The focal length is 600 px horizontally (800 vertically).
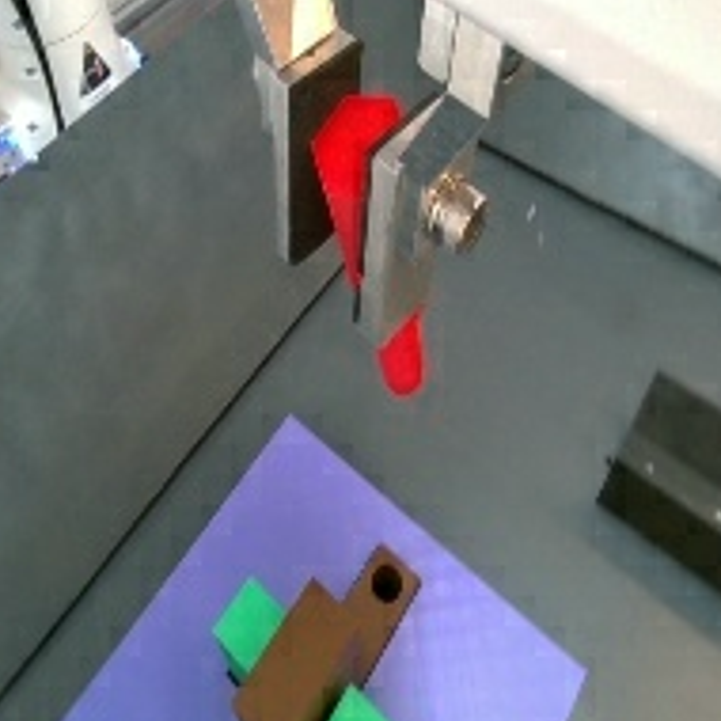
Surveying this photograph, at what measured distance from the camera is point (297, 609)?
0.285m

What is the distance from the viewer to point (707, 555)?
1.361 feet

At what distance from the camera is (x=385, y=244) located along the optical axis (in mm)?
121

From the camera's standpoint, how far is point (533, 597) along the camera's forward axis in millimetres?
425

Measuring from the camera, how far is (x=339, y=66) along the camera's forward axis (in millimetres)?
138

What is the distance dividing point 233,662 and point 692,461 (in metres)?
0.358

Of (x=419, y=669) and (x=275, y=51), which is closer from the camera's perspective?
(x=275, y=51)

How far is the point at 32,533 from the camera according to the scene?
40.4cm

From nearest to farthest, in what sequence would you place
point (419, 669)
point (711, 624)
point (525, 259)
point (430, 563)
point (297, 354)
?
point (419, 669) < point (430, 563) < point (711, 624) < point (297, 354) < point (525, 259)

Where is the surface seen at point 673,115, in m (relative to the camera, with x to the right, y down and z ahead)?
(0.034, -0.020, 0.068)

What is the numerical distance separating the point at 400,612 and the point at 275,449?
12.6 centimetres

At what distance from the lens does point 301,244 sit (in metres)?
0.153

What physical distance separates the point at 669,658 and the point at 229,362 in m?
0.363

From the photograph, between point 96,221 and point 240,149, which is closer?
point 96,221

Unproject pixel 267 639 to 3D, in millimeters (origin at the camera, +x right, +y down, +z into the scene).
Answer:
(-49, 109, 304)

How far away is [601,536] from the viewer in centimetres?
44.7

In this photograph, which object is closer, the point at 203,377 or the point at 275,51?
the point at 275,51

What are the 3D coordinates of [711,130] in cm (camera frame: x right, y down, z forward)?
(3.7, -1.8, 6.6)

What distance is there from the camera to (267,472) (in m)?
0.414

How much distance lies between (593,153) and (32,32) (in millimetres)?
526

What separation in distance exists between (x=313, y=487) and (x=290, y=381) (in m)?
0.126

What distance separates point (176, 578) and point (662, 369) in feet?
1.349

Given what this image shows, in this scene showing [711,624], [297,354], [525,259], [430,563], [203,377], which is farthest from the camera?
[525,259]
